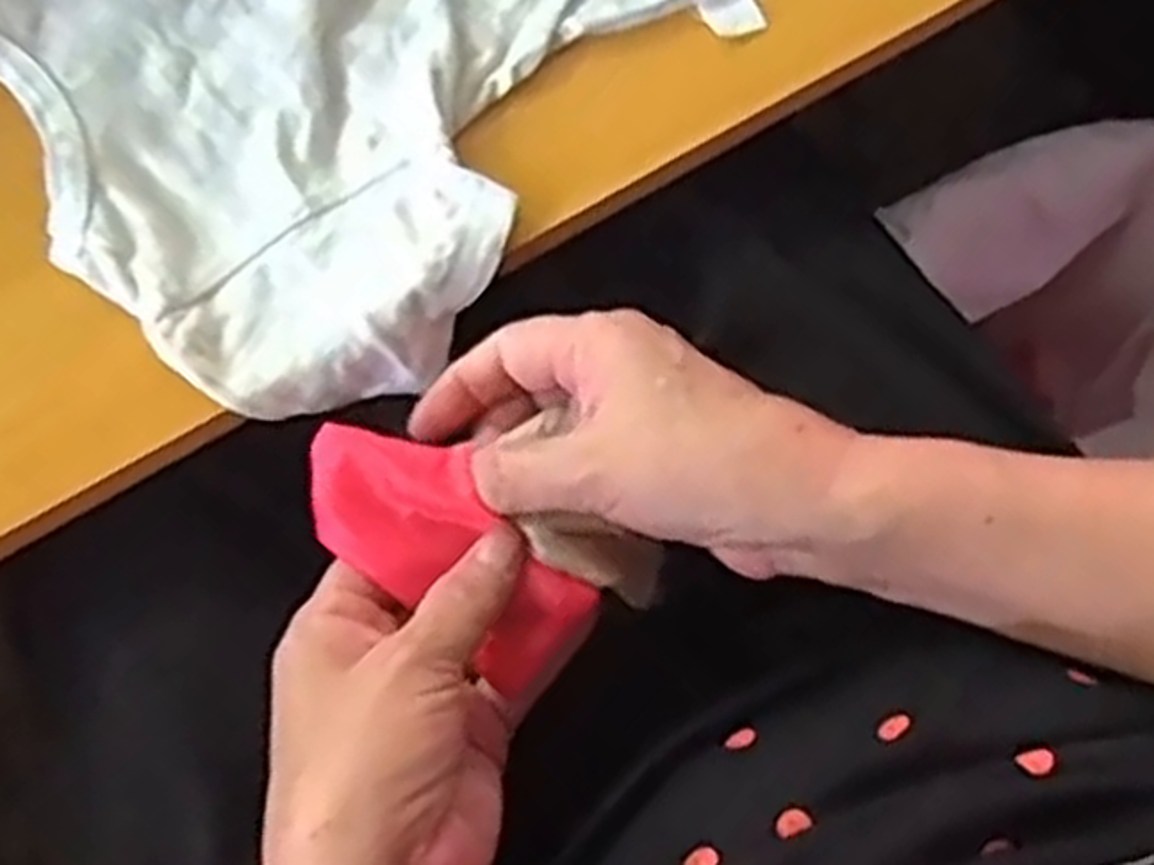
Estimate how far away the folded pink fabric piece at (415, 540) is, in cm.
40.8
